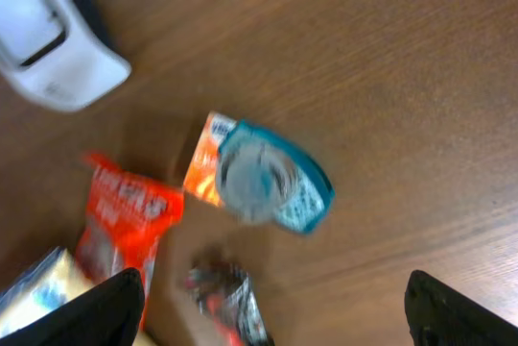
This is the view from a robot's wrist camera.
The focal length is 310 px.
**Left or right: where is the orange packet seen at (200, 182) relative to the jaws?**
Easy: left.

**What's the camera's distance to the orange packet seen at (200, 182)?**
It's roughly 11.2 inches from the lens.

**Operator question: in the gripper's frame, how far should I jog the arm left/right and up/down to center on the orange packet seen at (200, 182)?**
Shift 2.7 inches to the left and 2.2 inches down.

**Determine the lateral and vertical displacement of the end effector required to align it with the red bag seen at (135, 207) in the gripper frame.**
To center the red bag seen at (135, 207) on the tool axis, the gripper moves 4.9 inches to the left and 2.9 inches down.

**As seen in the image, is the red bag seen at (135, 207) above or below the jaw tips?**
The red bag seen at (135, 207) appears above the jaw tips in the image.

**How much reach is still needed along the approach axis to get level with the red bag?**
6.7 inches along the approach axis.

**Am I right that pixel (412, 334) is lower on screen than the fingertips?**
Yes.

